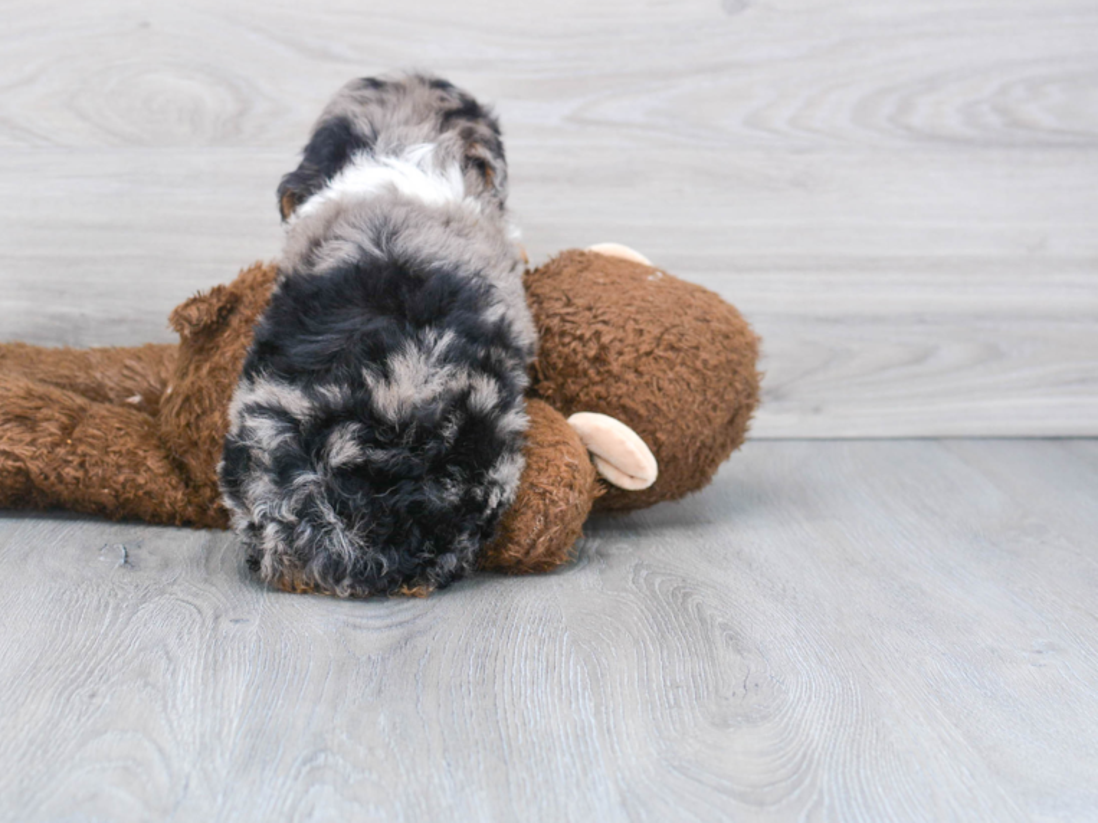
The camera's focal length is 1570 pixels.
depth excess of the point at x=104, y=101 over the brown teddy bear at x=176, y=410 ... 14.9 centimetres
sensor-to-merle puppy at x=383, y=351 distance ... 73.1 centimetres
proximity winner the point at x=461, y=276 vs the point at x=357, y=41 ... the point at x=461, y=276
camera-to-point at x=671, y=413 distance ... 80.6 centimetres
